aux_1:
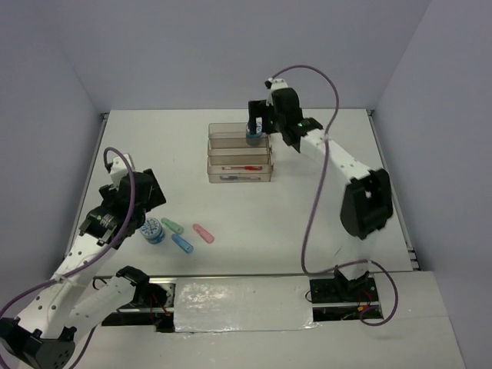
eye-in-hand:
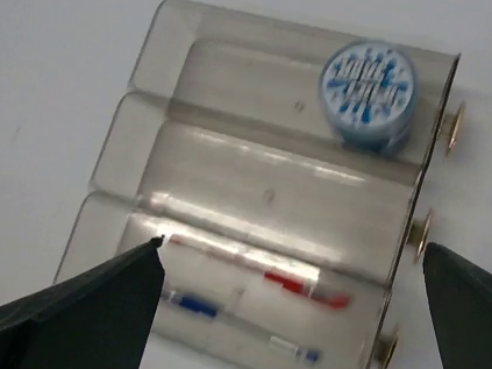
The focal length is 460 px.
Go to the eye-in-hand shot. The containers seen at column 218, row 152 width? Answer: 10.4in
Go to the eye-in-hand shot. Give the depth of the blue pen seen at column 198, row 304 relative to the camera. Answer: 14.0in
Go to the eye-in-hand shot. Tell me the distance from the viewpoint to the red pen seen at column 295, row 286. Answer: 13.7in
